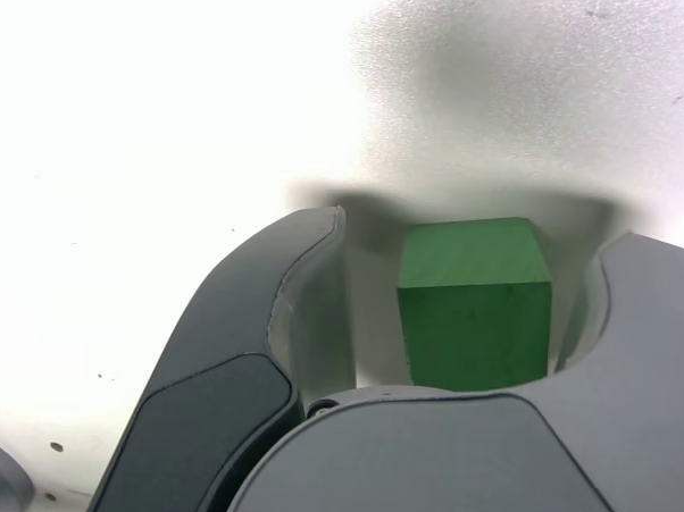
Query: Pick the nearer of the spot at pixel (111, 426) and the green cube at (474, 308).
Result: green cube at (474, 308)
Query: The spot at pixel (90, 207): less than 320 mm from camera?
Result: Yes
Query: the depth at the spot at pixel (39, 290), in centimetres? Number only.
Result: 20.5
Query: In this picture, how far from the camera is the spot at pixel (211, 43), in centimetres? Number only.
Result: 13.5
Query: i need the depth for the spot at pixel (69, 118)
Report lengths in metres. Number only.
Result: 0.157
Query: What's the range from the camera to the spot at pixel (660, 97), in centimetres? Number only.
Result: 12.0
